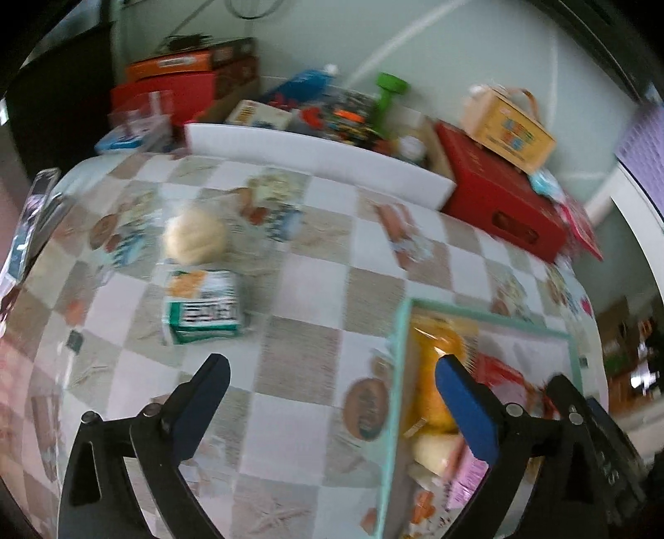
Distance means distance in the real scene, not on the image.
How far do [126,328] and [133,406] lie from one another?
70mm

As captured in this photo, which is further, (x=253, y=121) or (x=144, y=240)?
(x=253, y=121)

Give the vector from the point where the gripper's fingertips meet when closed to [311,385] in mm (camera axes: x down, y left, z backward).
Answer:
(44, 15, -59)

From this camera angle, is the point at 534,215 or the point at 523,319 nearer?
the point at 523,319

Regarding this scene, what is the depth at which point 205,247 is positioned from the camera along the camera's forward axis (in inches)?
7.56

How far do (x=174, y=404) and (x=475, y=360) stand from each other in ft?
0.65

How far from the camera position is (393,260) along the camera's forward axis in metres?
0.27

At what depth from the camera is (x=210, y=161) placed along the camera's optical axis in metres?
0.29

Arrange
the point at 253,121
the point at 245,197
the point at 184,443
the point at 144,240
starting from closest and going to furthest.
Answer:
the point at 184,443 → the point at 144,240 → the point at 245,197 → the point at 253,121

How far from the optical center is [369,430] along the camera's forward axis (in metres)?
0.18

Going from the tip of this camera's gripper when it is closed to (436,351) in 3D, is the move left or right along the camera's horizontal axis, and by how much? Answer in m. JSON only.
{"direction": "right", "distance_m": 0.083}

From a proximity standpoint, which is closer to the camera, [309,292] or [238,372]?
[238,372]

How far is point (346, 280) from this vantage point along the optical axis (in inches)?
9.58

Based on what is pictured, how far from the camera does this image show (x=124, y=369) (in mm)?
153

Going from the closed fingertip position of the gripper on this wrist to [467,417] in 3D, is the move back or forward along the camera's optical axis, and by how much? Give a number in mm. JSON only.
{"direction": "back", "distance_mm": 55}

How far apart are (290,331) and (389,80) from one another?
1.720 feet

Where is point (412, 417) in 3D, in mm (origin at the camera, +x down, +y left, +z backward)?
(103, -64, -173)

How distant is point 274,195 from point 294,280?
11.4cm

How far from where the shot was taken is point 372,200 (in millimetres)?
308

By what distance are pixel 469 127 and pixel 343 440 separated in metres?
0.61

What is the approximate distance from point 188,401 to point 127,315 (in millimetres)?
172

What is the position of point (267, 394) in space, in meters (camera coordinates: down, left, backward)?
(0.084, 0.048, -0.178)

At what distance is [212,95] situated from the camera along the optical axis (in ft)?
1.09

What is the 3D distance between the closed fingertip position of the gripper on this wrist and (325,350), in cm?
7.8

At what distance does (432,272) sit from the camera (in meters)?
0.27

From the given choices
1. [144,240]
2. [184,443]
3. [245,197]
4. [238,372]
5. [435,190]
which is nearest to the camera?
[184,443]

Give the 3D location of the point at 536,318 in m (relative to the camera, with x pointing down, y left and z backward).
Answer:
(0.047, -0.295, -0.276)
